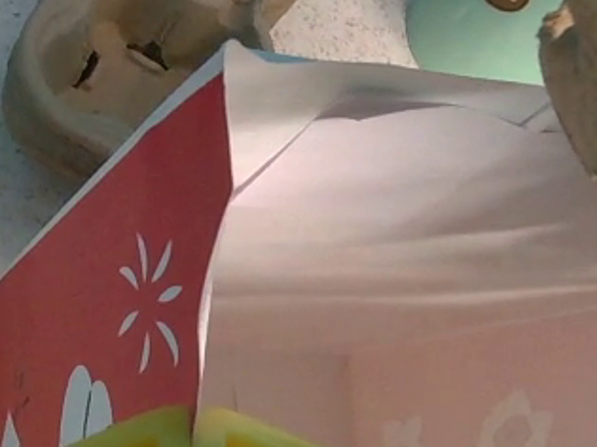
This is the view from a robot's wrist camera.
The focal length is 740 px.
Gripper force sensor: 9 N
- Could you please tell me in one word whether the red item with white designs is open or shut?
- Open
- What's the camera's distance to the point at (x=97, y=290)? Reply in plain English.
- As far as I can tell, the point at (x=97, y=290) is 137 mm from the camera.
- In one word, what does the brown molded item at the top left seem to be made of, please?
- Cardboard
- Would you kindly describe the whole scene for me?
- A red paper bag or carton with white designs fills most of the view, and its pale interior is visible. Behind it are a brown molded carrier and a rounded teal-green object on a light speckled surface. The yellow-green tips of the gripper show at the bottom edge.
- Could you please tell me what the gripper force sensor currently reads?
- The gripper force sensor reads 9 N.
